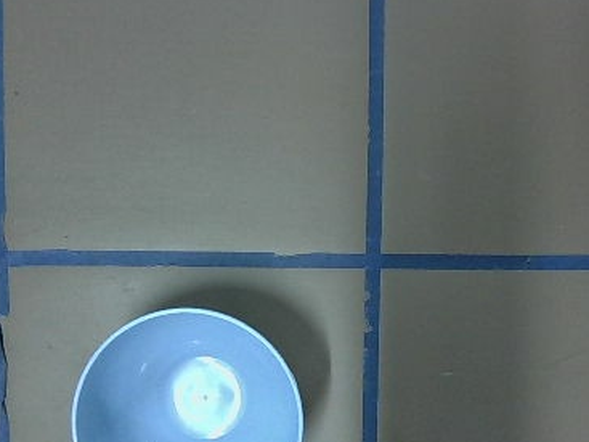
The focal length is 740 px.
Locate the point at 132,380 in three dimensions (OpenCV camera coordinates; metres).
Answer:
(-0.103, 0.101, 0.482)

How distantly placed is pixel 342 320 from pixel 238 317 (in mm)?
69

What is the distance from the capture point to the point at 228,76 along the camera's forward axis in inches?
19.06

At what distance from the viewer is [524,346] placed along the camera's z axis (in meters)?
0.48

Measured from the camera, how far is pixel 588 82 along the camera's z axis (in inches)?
18.31

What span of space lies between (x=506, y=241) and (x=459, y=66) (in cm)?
11.7

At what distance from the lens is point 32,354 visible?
0.51 meters

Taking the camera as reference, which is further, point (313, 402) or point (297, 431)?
point (313, 402)

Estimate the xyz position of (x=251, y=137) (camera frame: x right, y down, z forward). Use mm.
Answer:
(-28, -54, 486)

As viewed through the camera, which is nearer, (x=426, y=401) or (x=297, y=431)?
(x=297, y=431)

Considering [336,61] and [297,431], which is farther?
[336,61]

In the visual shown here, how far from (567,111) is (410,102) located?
0.334ft

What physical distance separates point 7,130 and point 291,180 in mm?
186

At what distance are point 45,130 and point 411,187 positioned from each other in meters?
0.24

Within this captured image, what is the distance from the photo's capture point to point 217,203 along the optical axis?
0.49m

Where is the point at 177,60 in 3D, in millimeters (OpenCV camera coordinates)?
(-75, -103, 486)

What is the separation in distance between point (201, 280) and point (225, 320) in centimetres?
5.0

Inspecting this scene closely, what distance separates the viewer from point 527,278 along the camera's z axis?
0.48 meters

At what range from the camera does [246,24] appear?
0.48 metres

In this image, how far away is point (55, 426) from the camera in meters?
0.51

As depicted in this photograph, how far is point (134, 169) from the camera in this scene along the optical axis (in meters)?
0.49
